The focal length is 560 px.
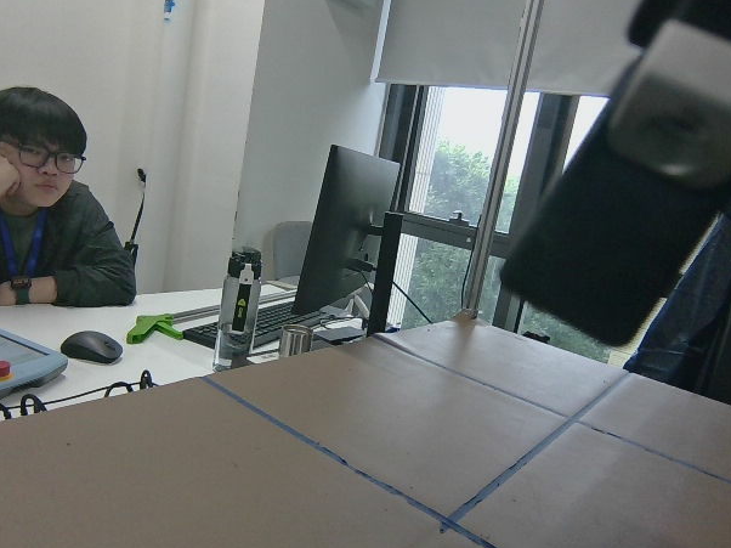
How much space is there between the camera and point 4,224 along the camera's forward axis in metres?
1.23

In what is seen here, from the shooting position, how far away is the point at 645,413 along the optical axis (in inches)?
37.10

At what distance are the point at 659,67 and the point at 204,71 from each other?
2.50 m

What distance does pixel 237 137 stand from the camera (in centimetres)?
232.5

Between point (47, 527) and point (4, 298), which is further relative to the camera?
point (4, 298)

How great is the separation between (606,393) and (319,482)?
25.79 inches

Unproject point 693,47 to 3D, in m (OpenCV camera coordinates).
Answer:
(0.087, -0.060, 0.150)

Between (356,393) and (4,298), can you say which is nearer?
(356,393)

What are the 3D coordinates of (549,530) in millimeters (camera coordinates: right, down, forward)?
(184, 257, 561)

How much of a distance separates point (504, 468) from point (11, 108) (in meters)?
1.13

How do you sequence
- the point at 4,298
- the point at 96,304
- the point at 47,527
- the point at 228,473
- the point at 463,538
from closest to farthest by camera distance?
the point at 47,527
the point at 463,538
the point at 228,473
the point at 4,298
the point at 96,304

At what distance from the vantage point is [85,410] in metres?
0.64

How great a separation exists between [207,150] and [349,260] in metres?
1.46

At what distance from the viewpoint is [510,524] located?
0.56 metres

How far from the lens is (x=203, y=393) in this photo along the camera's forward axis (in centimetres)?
72.8

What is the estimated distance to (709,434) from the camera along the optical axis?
2.954 ft

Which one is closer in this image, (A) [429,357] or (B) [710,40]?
(B) [710,40]

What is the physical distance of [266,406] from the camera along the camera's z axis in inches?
28.51

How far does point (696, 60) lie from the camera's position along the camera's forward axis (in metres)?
0.15

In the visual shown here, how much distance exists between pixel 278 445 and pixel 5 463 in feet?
0.86

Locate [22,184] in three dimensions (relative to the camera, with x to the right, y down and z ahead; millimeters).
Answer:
(-716, -188, 1183)

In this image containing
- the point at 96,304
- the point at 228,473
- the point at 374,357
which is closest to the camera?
the point at 228,473

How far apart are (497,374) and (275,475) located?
1.796 feet
